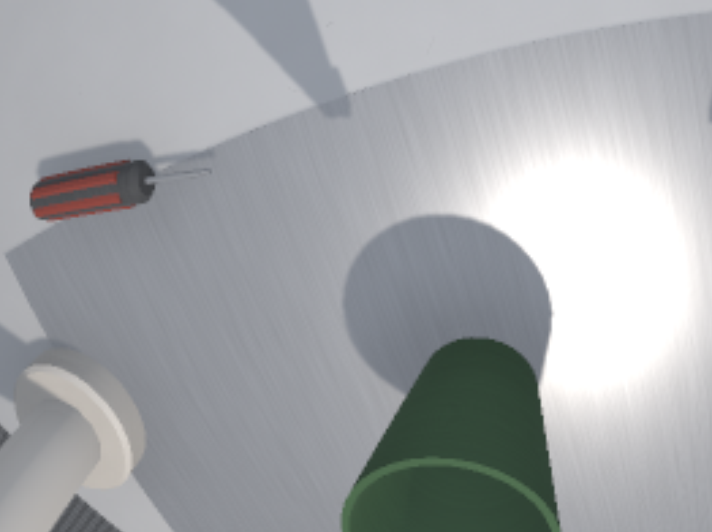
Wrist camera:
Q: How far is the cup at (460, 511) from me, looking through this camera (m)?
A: 0.251
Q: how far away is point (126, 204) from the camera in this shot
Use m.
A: 0.277
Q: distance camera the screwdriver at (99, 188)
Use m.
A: 0.273
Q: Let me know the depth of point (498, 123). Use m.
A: 0.235
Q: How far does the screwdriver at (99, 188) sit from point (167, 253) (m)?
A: 0.047
